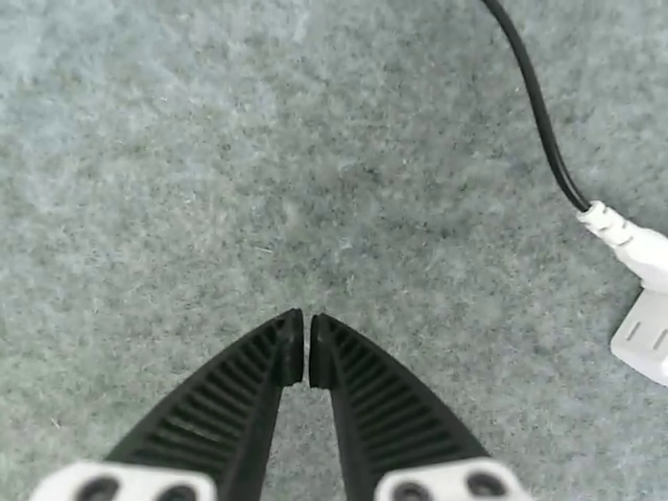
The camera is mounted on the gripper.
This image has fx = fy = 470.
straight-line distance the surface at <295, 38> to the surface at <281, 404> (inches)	4.6
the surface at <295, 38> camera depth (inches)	5.8
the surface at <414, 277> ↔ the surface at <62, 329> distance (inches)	4.5
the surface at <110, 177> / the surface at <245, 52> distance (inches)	2.3
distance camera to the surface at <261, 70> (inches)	5.9
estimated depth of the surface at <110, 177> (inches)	5.9
